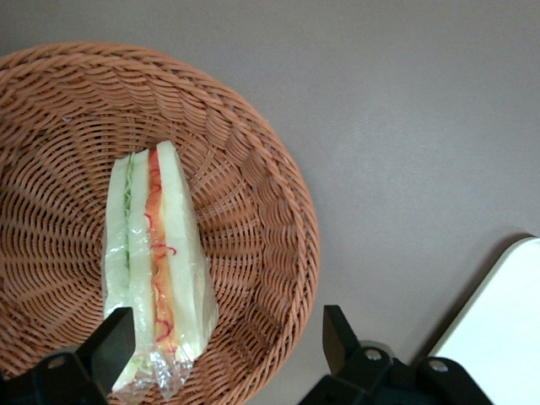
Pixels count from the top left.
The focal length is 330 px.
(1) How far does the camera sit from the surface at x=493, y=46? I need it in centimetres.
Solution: I'd say 27.5 cm.
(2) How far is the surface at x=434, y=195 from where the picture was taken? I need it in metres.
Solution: Its depth is about 0.296 m.
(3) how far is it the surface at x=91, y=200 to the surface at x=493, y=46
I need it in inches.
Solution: Just about 13.9 in.
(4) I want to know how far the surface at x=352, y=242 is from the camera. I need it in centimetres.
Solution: It's about 29.8 cm away.
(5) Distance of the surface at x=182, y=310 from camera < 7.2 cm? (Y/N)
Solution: N
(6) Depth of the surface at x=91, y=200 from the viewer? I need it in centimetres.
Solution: I'd say 25.6 cm.
